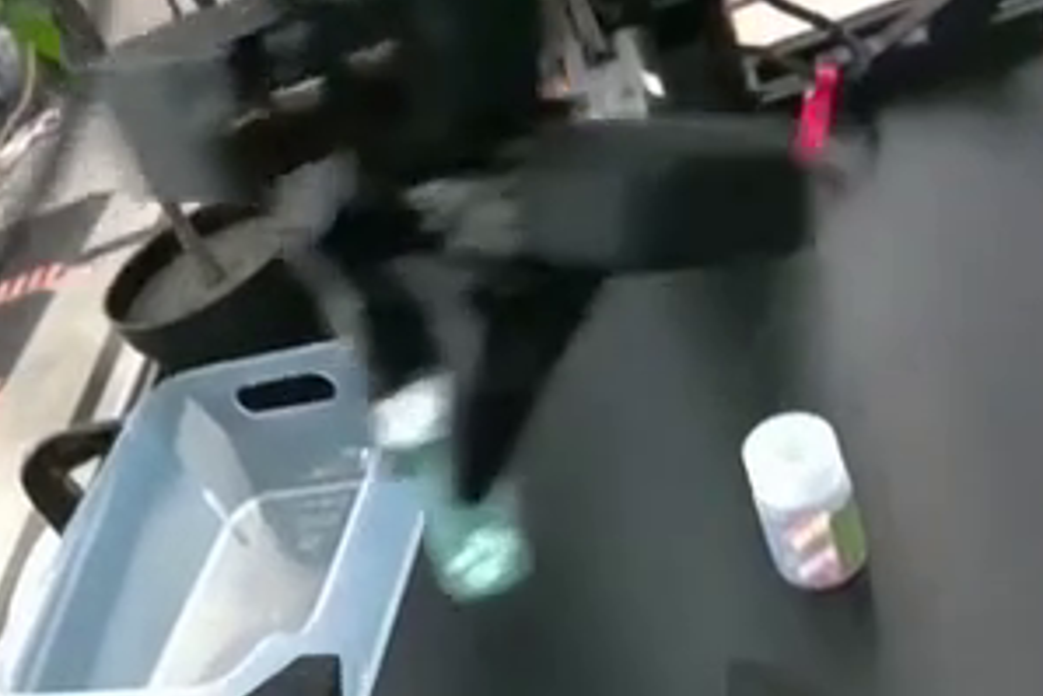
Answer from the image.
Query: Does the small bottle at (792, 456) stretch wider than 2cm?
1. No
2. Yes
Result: 2
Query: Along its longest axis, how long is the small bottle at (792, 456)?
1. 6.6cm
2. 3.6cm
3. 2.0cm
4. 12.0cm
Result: 1
